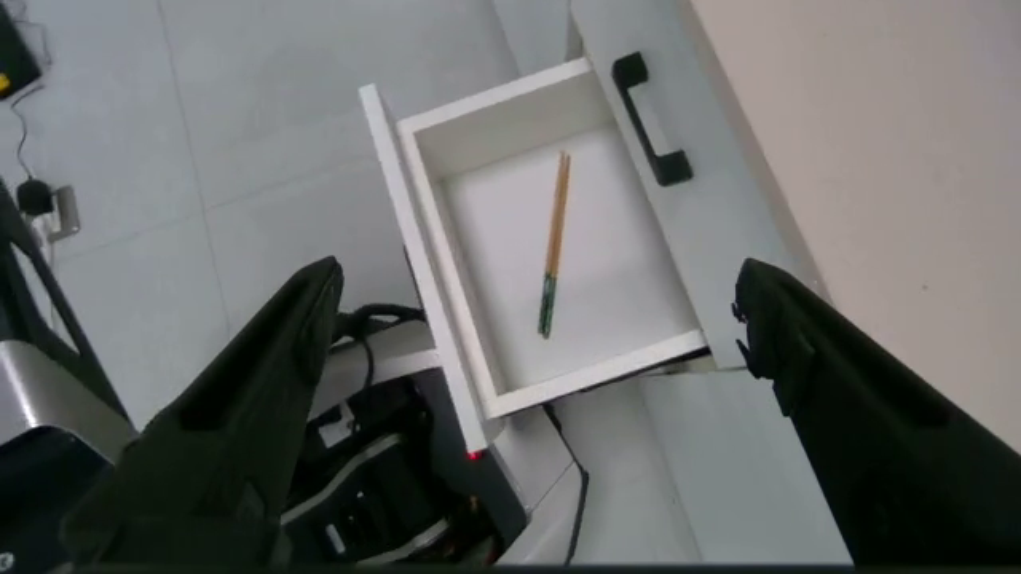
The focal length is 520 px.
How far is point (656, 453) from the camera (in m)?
0.916
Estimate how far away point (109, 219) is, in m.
1.221
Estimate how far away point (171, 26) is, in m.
1.278
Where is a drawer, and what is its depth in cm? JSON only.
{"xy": [469, 153], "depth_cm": 64.5}
